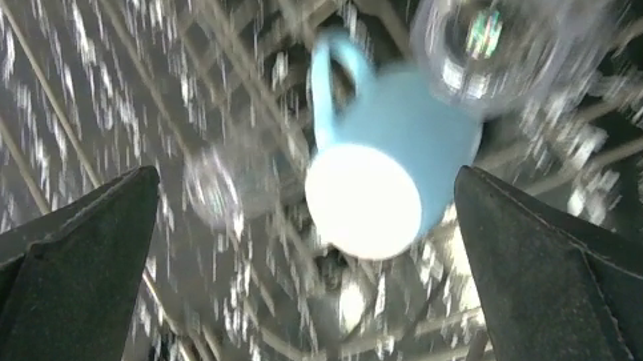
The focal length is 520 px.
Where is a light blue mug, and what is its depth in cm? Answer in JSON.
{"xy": [393, 151], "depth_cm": 22.8}
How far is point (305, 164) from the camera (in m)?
0.435
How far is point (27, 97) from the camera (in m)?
0.659
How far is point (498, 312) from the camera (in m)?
0.116
